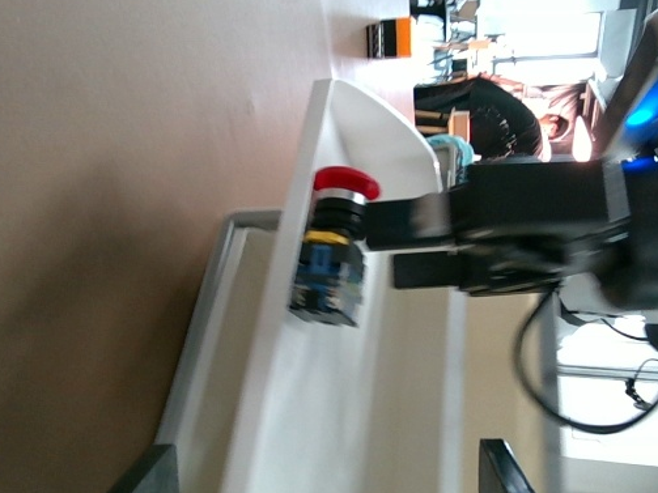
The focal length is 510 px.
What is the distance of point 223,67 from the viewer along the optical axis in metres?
0.473

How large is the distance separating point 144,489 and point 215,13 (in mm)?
429

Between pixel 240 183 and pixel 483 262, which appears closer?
pixel 483 262

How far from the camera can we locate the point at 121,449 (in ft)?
1.155

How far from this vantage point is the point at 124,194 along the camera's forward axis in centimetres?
35.4

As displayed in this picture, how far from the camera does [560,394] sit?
32.0 cm

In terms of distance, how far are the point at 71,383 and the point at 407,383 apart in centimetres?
22.4

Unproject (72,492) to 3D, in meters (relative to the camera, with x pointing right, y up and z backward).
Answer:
(-0.155, -0.149, -0.312)

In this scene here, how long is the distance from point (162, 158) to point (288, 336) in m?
0.211

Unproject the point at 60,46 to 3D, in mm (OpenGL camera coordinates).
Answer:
(-153, 114, -302)

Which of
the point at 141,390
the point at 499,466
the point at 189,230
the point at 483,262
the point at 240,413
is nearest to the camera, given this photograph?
the point at 499,466

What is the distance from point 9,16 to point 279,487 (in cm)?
27.2

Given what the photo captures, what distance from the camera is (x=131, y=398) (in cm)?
36.2

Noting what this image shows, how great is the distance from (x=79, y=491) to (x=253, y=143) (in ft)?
1.138

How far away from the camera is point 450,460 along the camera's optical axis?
324mm

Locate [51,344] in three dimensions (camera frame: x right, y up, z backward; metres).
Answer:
(-0.158, -0.056, -0.297)

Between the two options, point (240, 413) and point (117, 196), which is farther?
point (117, 196)

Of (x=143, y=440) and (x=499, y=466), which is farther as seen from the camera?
(x=143, y=440)

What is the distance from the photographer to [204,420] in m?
0.396

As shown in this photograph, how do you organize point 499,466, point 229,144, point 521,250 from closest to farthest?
point 499,466 < point 521,250 < point 229,144

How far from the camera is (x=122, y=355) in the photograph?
13.89 inches

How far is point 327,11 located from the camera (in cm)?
76.0

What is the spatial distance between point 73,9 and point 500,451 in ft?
1.081
